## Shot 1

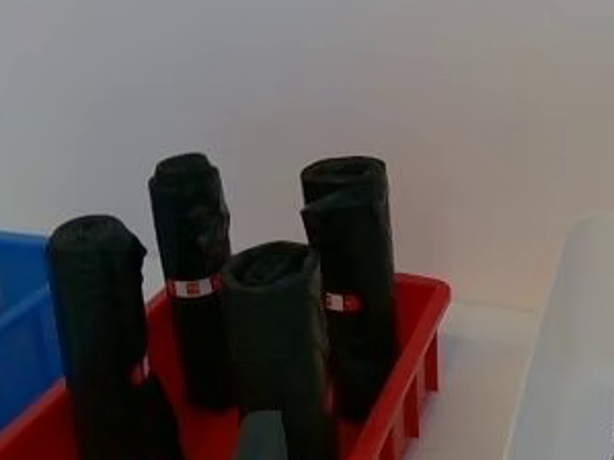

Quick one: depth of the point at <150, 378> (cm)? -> About 42.6 cm.
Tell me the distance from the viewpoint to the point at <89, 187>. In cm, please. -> About 73.2 cm.
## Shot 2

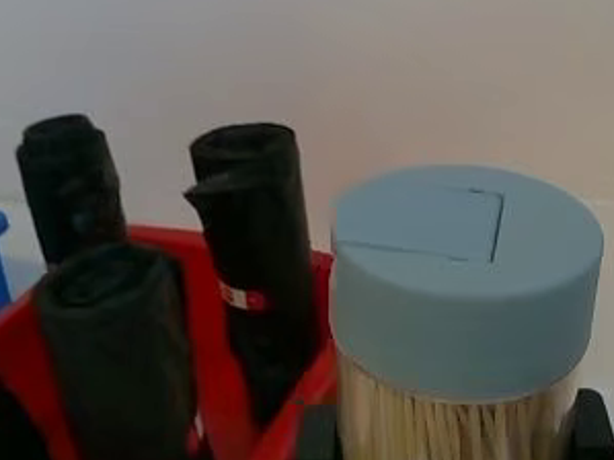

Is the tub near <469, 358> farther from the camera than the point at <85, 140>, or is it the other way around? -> The point at <85, 140>.
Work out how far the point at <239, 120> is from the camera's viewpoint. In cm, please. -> About 55.3 cm.
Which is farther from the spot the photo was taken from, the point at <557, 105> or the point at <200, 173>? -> The point at <557, 105>.
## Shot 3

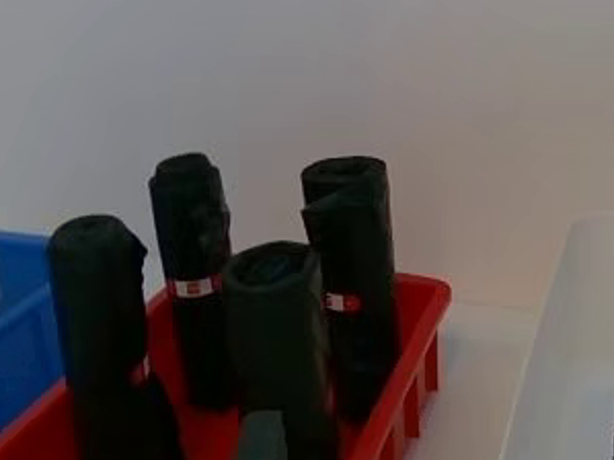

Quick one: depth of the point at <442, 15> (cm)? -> About 53.2 cm.
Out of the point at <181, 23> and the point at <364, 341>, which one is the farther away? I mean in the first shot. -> The point at <181, 23>.
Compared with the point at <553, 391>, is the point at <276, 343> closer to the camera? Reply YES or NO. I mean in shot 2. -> NO.
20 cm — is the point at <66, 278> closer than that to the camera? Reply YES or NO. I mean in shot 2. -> NO.
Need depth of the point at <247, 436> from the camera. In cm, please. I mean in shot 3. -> About 16.2 cm.
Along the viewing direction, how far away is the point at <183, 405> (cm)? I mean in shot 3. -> About 53.2 cm.
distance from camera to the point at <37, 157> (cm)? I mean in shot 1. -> About 74.0 cm.
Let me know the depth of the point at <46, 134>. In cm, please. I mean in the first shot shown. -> About 72.3 cm.
